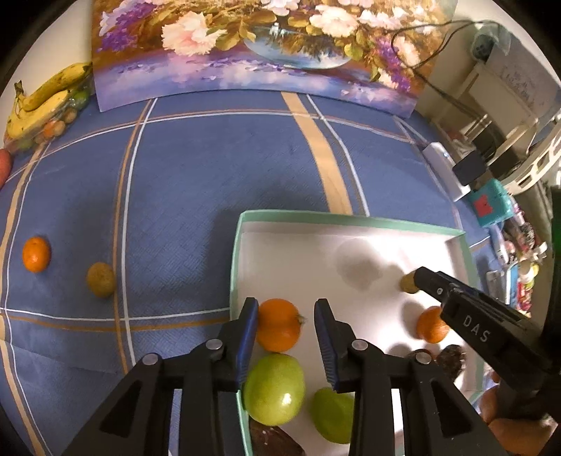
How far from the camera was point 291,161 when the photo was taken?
0.691 ft

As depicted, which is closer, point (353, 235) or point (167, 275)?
point (167, 275)

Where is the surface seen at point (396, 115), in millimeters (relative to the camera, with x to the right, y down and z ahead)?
(236, -273, 341)

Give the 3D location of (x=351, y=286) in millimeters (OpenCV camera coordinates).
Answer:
(59, 35, 180)

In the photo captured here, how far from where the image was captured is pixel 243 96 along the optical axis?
0.25m

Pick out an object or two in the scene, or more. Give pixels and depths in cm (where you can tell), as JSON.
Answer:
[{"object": "flower painting", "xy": [252, 46]}, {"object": "tray", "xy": [351, 219], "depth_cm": 17.6}, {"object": "small orange fruit", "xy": [36, 254]}, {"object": "dark brown fruit", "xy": [272, 440]}]

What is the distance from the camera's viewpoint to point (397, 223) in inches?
7.37

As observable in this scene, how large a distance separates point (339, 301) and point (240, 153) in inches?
6.65

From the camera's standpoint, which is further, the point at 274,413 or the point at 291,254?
the point at 291,254

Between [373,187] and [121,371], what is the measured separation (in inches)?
12.12

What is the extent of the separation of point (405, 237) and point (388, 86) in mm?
301

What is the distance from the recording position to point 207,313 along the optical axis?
0.15 meters

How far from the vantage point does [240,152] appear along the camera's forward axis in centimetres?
20.2

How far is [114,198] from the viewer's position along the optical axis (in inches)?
6.03

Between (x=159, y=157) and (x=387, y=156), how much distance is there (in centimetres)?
29.3

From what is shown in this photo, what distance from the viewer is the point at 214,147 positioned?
0.20 meters

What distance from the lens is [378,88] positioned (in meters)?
0.28
